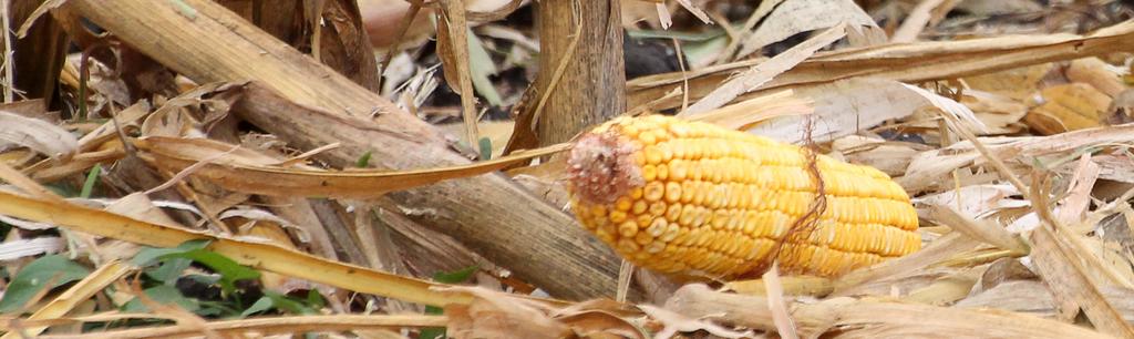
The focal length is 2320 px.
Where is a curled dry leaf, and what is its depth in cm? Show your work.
Location: (303, 178)
Opposite edges: (144, 154), (566, 147)
Span in pixels = √((566 - 144)² + (154 - 147)²) = 422 px
Real span ≈ 16.1 cm
Distance = focal length × real span / span in pixels = 2320 × 16.1 / 422 = 88.5 cm
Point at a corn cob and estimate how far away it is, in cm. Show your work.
Location: (730, 201)
Opposite edges: (570, 177), (917, 235)
Span in pixels = √((917 - 570)² + (235 - 177)²) = 352 px
Real span ≈ 12.7 cm
Distance = focal length × real span / span in pixels = 2320 × 12.7 / 352 = 83.7 cm
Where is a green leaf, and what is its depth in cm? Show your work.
Location: (194, 255)
Opposite edges: (135, 255), (258, 274)
Span in pixels = √((258 - 135)² + (274 - 255)²) = 124 px
Real span ≈ 4.6 cm
Distance = focal length × real span / span in pixels = 2320 × 4.6 / 124 = 86.1 cm
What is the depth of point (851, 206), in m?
0.896
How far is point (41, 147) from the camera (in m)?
0.931
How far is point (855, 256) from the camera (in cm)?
89.9
